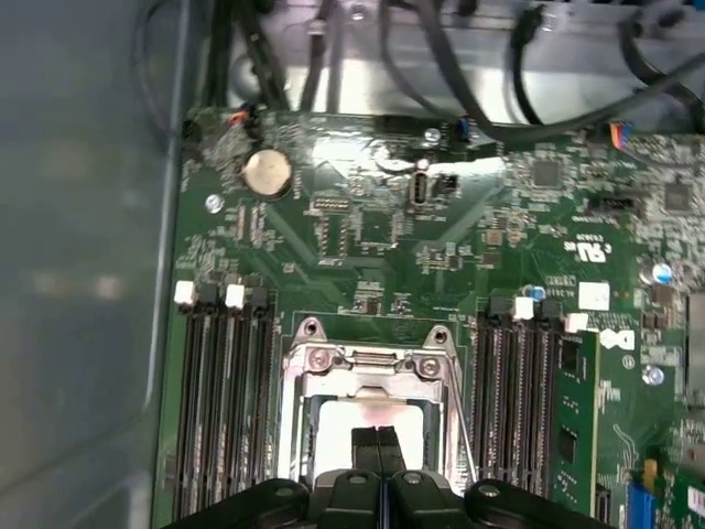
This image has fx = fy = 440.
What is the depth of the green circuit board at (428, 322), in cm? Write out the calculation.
Actual size ≈ 22.5 cm
Opposite edges: (170, 317), (688, 328)
Size in the image = √((688 - 170)² + (328 - 317)²) = 518 px
Depth = focal length · actual size / size in the image = 440 · 22.5 / 518 = 19.1 cm
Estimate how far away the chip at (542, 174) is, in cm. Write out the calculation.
Actual size ≈ 1.2 cm
Opposite edges: (532, 174), (560, 174)
Size in the image = 560 - 532 = 28 px
Depth = focal length · actual size / size in the image = 440 · 1.2 / 28 = 18.9 cm
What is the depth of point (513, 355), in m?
0.184
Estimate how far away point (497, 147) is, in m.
0.194
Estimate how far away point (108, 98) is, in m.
0.142
